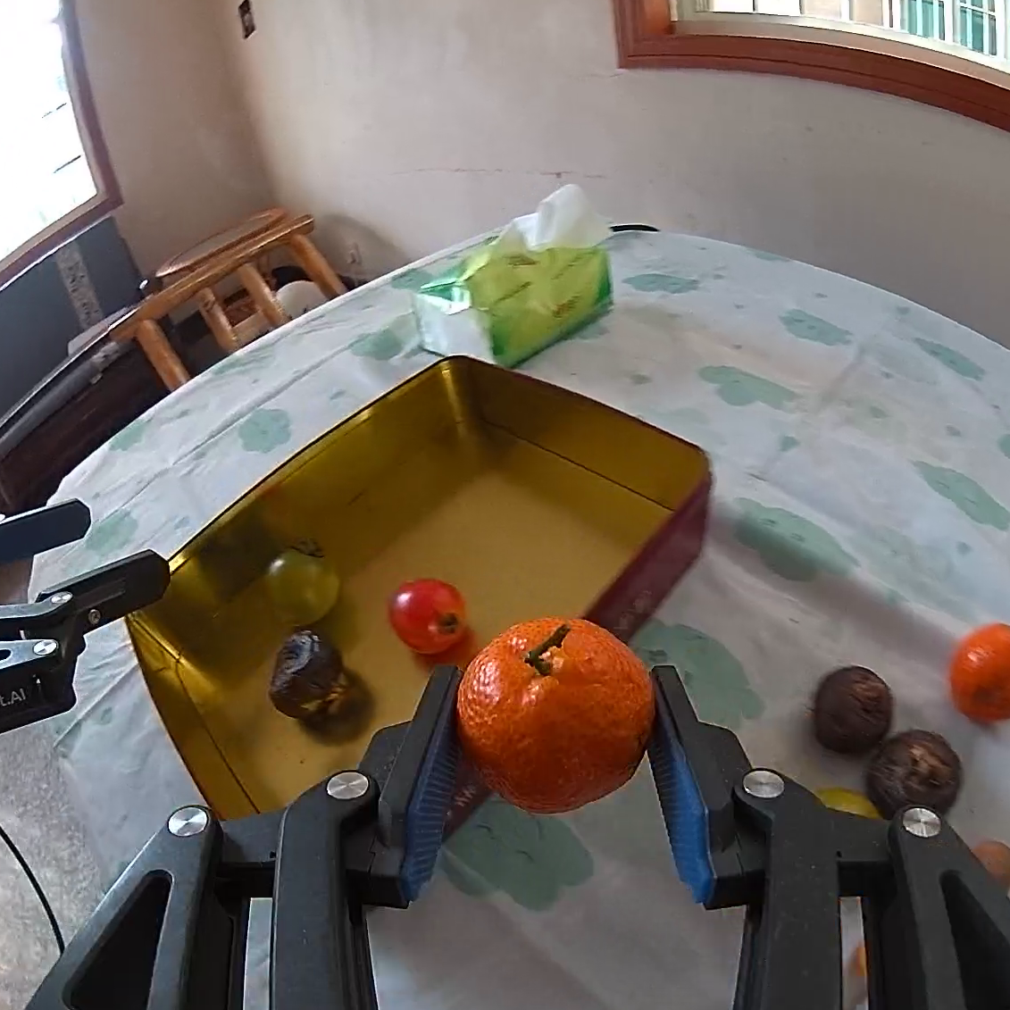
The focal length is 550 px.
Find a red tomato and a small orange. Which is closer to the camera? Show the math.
Red tomato: at (424, 612), depth: about 21.7 cm
Small orange: at (554, 700), depth: about 9.4 cm
Comparison: 9.4 < 21.7
Closer to the camera: small orange
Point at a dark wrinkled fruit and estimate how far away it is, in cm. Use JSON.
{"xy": [915, 769], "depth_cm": 15.0}
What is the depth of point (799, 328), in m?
0.391
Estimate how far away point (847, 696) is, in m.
0.177
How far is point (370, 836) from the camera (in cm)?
7.1
